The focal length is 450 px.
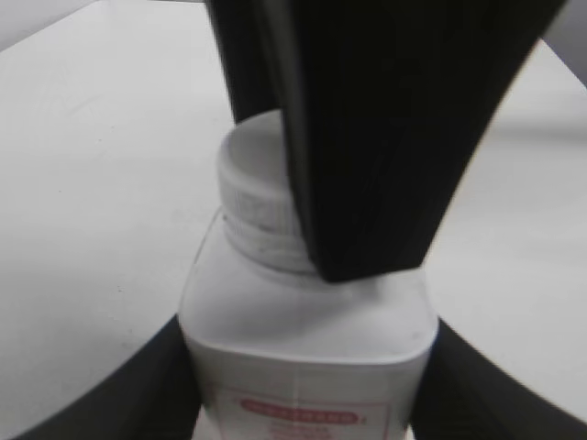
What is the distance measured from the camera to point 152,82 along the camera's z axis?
0.425m

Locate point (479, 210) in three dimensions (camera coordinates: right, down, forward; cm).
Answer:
(11.1, 0.3, 27.1)

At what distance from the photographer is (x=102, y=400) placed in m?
0.077

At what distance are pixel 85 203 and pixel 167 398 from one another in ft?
0.735

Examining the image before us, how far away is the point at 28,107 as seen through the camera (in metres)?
0.383

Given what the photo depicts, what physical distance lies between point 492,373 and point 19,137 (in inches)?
14.47

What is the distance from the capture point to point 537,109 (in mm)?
372

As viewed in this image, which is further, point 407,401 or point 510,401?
point 407,401

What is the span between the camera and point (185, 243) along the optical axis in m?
0.255

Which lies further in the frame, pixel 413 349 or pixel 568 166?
pixel 568 166

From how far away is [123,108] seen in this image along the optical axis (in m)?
0.384

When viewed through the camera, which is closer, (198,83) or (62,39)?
(198,83)

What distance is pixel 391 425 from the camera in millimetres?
103

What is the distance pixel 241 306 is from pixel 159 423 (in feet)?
0.084

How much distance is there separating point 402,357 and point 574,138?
0.318 meters

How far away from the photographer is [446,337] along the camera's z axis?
0.097 meters

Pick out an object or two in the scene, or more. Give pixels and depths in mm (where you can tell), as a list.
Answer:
- bottle (308, 347): 88 mm
- cap (252, 189)

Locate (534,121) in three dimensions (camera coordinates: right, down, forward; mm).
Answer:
(188, -65, 356)
